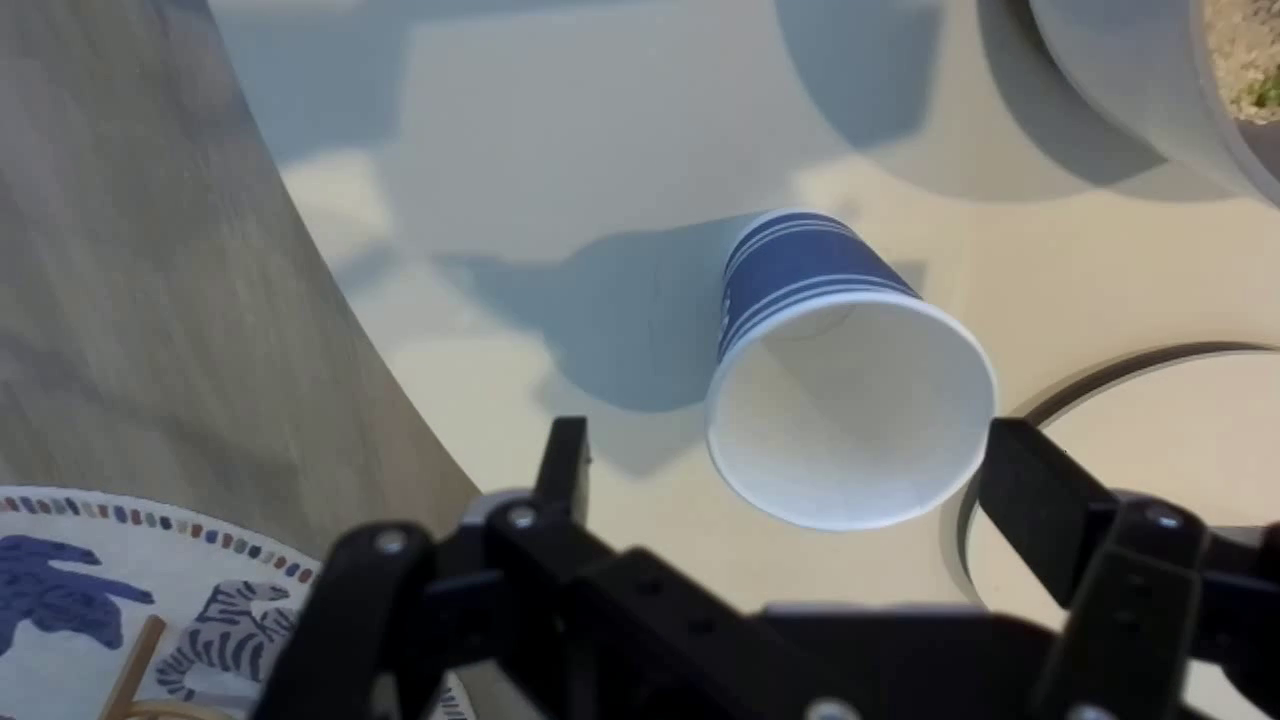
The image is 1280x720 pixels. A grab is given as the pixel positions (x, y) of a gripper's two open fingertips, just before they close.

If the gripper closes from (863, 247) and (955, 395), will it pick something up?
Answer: No

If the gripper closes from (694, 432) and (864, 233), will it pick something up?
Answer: Yes

